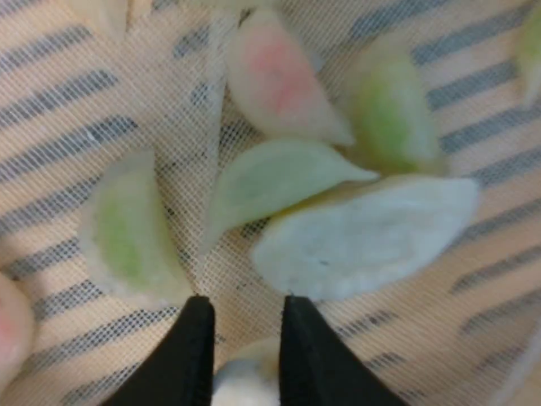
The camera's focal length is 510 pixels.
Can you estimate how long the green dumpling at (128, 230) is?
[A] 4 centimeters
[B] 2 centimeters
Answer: A
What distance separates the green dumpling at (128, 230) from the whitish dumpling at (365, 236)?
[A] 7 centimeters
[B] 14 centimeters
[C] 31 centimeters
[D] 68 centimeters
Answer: A
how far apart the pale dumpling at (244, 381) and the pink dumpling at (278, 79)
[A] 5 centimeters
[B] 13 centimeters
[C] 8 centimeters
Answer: C
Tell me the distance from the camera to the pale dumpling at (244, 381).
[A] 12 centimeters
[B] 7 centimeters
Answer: A
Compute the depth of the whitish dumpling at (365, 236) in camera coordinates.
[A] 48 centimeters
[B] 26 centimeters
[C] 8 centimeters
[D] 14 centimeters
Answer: D
